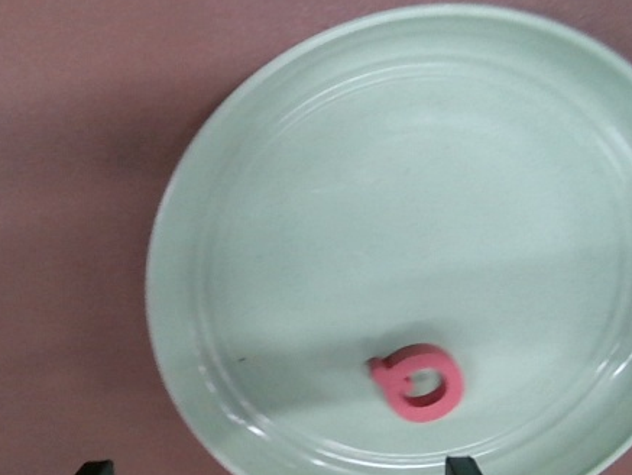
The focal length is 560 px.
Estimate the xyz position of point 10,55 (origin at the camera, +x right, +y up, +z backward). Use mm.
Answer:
(-105, 63, -195)

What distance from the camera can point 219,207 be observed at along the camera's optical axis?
0.200 m

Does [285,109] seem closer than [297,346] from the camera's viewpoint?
Yes

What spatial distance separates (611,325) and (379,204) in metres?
0.104

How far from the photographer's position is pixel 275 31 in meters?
0.193

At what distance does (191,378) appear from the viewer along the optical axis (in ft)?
0.675

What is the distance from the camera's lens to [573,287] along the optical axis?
21.5 centimetres

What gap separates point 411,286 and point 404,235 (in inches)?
0.81

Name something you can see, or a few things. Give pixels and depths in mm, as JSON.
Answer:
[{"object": "pinkish-red letter", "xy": [420, 381], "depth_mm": 225}]

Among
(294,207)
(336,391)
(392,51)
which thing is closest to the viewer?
(392,51)

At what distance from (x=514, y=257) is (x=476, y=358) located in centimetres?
4.4

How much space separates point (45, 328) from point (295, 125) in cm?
13.0

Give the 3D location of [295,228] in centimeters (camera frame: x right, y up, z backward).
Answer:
(-0.8, 0.3, -20.8)

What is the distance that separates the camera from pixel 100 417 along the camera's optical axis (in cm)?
23.6

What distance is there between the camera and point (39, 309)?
0.221 m

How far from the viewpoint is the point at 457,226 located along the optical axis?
0.685 ft

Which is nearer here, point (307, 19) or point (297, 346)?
point (307, 19)

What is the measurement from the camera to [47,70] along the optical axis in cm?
19.6
